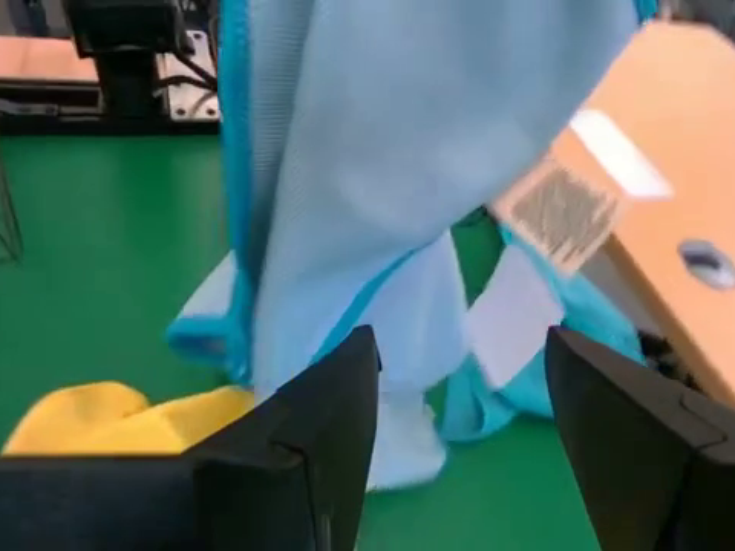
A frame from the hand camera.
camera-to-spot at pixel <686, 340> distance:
46.5 cm
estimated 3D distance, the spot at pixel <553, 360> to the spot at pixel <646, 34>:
118.5 cm
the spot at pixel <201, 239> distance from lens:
47.1 cm
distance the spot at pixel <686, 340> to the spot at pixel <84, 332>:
53.7 cm
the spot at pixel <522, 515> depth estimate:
35.1 cm
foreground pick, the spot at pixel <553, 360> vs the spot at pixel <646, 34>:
The spot at pixel <553, 360>
